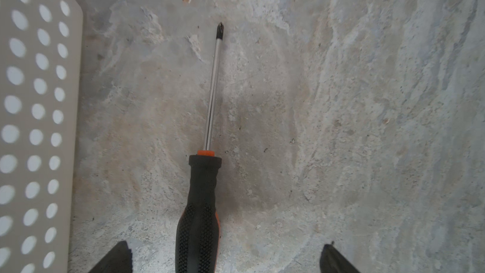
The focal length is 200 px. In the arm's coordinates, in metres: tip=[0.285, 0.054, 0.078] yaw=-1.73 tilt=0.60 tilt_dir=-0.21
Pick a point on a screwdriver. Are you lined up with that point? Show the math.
Screwdriver: at (199, 243)
Spot straight below the gripper: (235, 213)
Error right in the picture ~ -0.024 m
Error up in the picture ~ -0.012 m
Picture right, in the arm's axes = (cos(yaw), sin(yaw)) = (cos(-1.73), sin(-1.73)) = (-0.159, -0.987)
Picture up, in the arm's axes = (-sin(yaw), cos(yaw)) = (0.987, -0.159)
Move = error right * picture right + error up * picture up = -0.024 * (-0.159, -0.987) + (-0.012) * (0.987, -0.159) = (-0.008, 0.026) m
Goal = tip + move = (0.285, 0.054) + (-0.008, 0.026) = (0.277, 0.080) m
Length of the move = sqrt((-0.008)**2 + 0.026**2) = 0.027 m
Lined up (within 0.02 m)? 0.027 >= 0.02, so no
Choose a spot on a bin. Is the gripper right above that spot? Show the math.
Bin: at (4, 135)
Spot straight below the gripper: (235, 213)
Error right in the picture ~ -0.121 m
Error up in the picture ~ 0.049 m
Picture right, in the arm's axes = (cos(yaw), sin(yaw)) = (cos(-1.73), sin(-1.73)) = (-0.159, -0.987)
Picture up, in the arm's axes = (-sin(yaw), cos(yaw)) = (0.987, -0.159)
Move = error right * picture right + error up * picture up = -0.121 * (-0.159, -0.987) + 0.049 * (0.987, -0.159) = (0.068, 0.112) m
Goal = tip + move = (0.285, 0.054) + (0.068, 0.112) = (0.353, 0.166) m
Length of the move = sqrt(0.068**2 + 0.112**2) = 0.131 m
Lined up (within 0.02 m)? 0.131 >= 0.02, so no
